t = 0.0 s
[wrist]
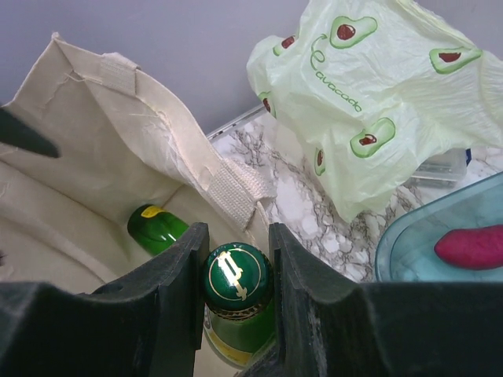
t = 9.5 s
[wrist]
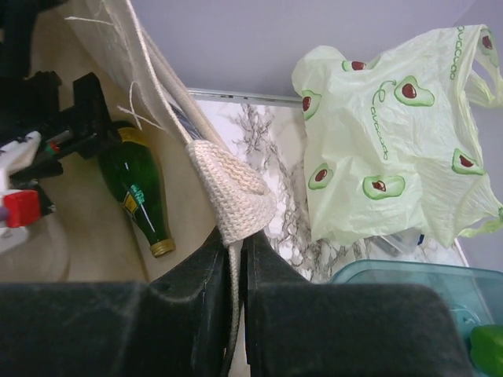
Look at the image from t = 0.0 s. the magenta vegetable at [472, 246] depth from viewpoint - 35.7 cm
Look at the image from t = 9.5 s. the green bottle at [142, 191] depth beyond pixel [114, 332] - 37.0 cm
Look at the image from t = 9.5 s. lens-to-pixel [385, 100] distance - 39.7 cm
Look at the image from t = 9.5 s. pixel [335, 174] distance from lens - 41.9 cm
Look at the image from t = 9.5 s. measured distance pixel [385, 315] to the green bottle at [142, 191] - 40.1 cm
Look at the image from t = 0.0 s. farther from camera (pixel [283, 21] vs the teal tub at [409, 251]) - pixel [283, 21]
